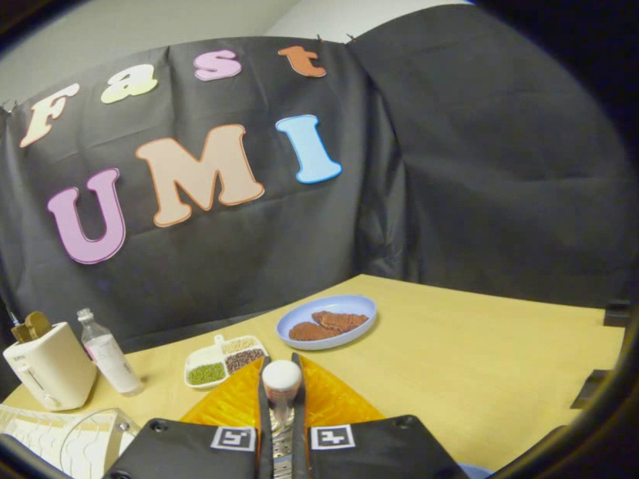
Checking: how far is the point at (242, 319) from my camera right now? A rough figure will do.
745 mm.
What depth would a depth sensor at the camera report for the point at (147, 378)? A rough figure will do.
Roughly 334 mm from the viewpoint.
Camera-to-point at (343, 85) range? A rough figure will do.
Looks like 929 mm.
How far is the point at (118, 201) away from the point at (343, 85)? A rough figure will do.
Close to 1036 mm.
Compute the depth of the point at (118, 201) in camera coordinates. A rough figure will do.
It's roughly 578 mm from the lens.
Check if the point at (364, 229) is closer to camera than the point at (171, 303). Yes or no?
No
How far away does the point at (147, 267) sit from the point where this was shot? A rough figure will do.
The point at (147, 267) sits about 621 mm away.
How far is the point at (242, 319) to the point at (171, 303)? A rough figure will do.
Straight line: 238 mm.
